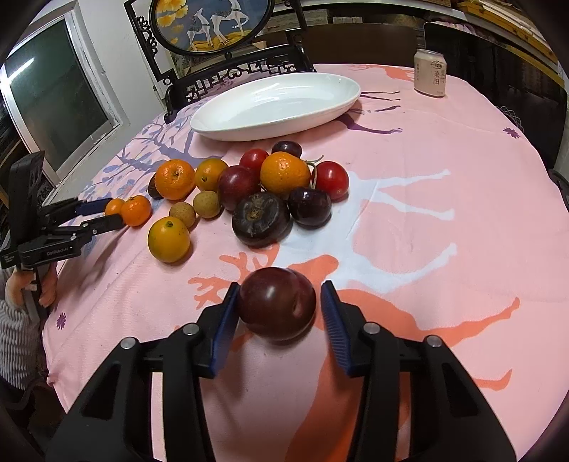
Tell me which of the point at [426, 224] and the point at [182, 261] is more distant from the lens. point at [182, 261]
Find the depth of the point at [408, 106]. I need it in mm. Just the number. 246
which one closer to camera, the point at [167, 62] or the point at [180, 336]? point at [180, 336]
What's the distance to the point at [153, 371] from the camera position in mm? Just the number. 62
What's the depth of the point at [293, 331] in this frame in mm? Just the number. 99
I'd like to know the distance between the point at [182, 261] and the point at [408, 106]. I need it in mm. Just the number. 352
